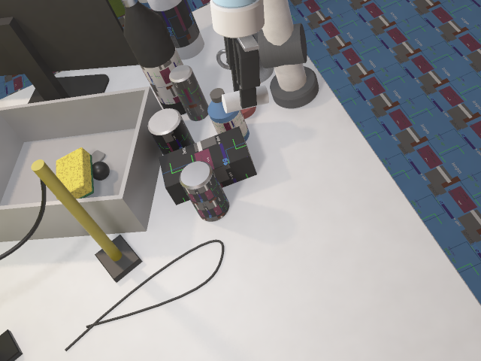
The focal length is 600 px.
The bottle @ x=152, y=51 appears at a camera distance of 4 feet.
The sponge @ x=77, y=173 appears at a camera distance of 4 feet.
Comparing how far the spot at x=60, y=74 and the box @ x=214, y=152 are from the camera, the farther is the spot at x=60, y=74.
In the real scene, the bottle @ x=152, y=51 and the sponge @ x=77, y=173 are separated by 1 foot, point to point.
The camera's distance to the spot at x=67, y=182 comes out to 4 feet.
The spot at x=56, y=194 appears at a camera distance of 3 feet.
